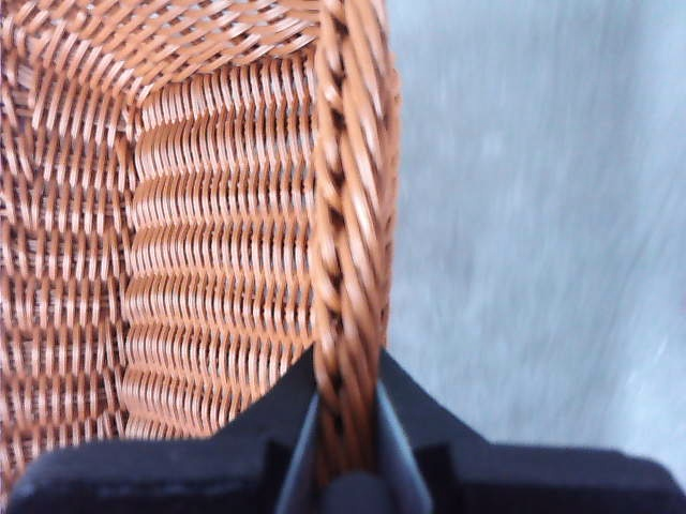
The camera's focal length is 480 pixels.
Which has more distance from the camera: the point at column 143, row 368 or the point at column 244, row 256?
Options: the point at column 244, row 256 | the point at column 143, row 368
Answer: the point at column 143, row 368
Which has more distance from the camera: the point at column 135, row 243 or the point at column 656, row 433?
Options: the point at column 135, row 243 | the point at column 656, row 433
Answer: the point at column 135, row 243
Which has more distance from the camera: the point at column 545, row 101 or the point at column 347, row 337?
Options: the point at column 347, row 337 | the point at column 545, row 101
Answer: the point at column 545, row 101
